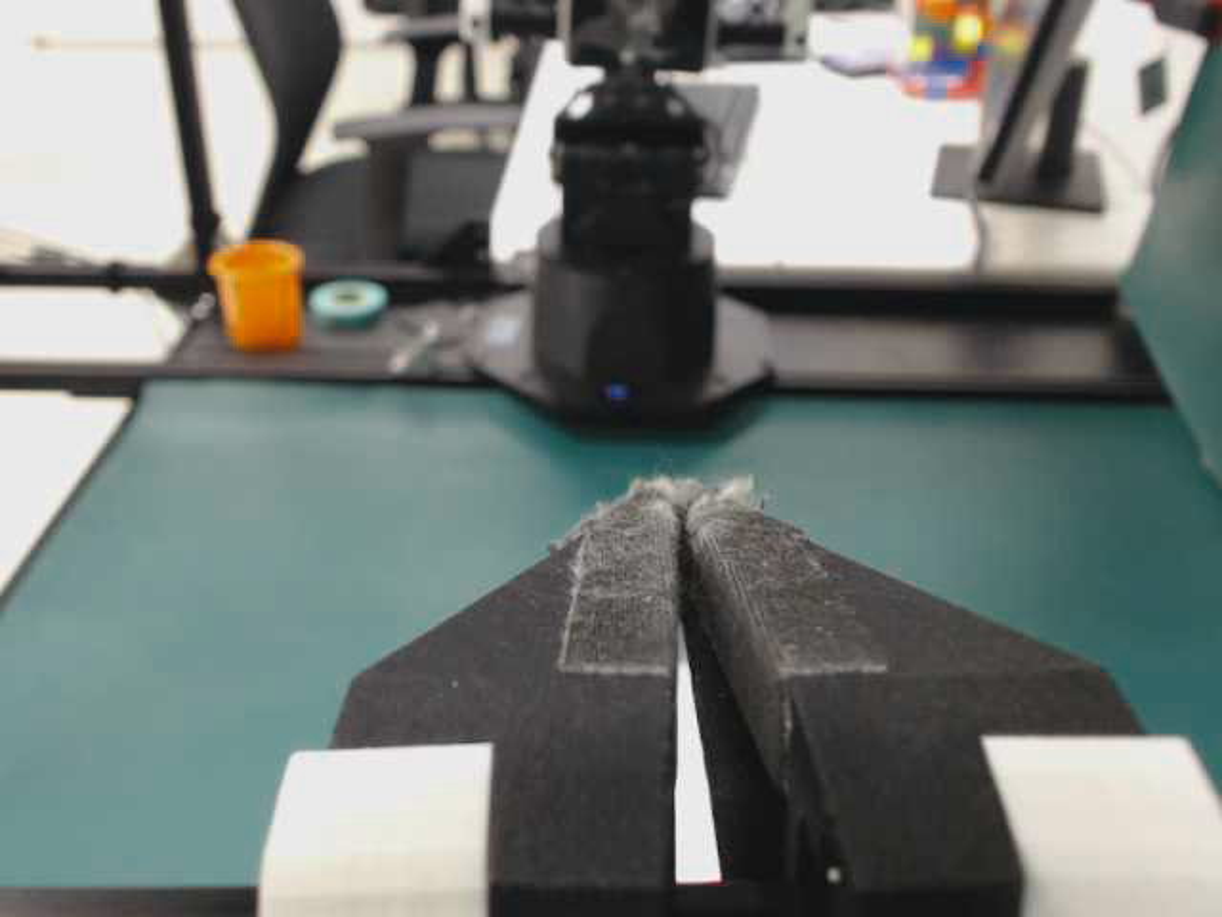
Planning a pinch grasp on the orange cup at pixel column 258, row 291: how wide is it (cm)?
5.5 centimetres

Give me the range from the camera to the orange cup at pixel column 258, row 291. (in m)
0.828 metres

